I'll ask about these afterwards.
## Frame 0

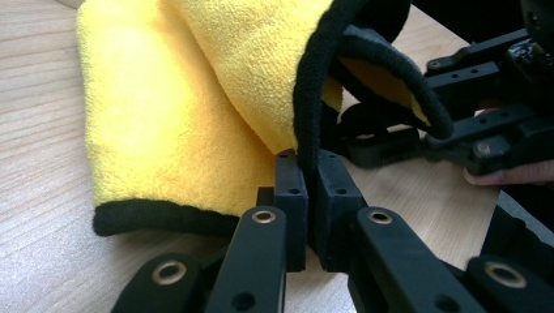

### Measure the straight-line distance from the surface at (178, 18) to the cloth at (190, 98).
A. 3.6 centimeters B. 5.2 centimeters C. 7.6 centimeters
C. 7.6 centimeters

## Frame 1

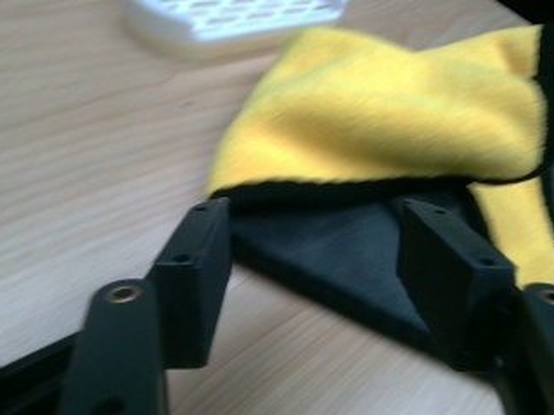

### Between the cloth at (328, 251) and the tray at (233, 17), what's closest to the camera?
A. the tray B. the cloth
B. the cloth

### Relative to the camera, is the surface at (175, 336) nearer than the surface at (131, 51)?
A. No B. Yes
B. Yes

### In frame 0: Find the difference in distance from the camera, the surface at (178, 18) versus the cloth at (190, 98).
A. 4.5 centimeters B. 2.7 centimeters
A. 4.5 centimeters

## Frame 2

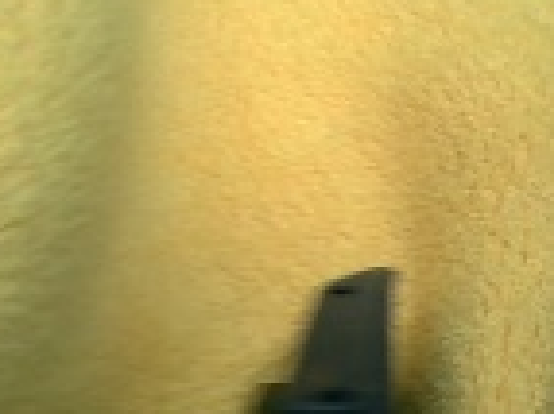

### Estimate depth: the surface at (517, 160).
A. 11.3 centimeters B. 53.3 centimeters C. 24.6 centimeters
A. 11.3 centimeters

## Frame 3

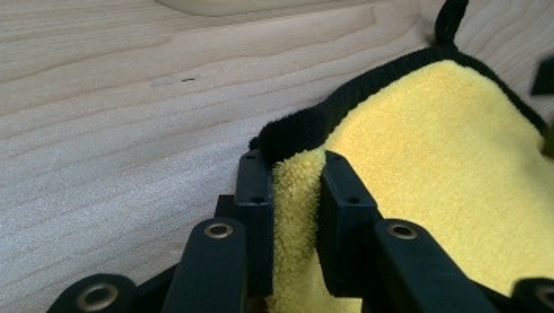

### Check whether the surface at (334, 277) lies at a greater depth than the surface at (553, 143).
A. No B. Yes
A. No

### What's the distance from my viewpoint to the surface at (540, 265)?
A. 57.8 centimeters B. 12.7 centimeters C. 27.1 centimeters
B. 12.7 centimeters

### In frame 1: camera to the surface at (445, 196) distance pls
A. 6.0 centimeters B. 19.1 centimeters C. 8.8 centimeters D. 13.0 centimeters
B. 19.1 centimeters

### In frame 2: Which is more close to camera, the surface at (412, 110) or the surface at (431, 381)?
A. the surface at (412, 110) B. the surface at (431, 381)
B. the surface at (431, 381)

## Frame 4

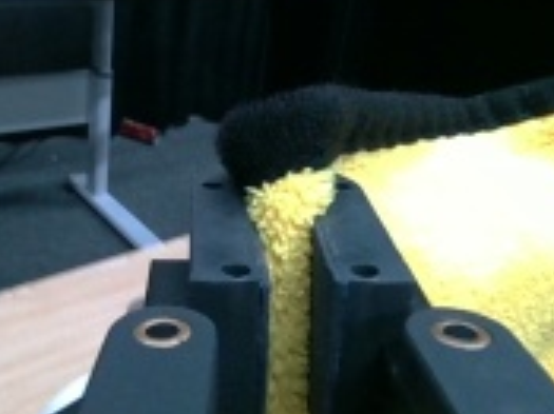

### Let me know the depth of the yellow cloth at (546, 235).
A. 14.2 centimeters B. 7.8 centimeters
A. 14.2 centimeters

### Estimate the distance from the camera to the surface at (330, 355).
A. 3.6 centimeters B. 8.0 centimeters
B. 8.0 centimeters

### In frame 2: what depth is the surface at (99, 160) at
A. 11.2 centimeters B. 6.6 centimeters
A. 11.2 centimeters

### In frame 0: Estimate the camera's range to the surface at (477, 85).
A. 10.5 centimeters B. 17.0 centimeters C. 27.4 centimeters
B. 17.0 centimeters

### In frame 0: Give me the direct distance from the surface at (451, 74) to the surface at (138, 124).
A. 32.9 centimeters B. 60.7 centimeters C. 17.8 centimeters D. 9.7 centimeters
C. 17.8 centimeters

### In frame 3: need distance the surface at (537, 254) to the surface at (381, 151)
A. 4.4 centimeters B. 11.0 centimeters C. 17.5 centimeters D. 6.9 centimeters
D. 6.9 centimeters

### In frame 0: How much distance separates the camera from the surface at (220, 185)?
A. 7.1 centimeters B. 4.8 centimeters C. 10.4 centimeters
C. 10.4 centimeters

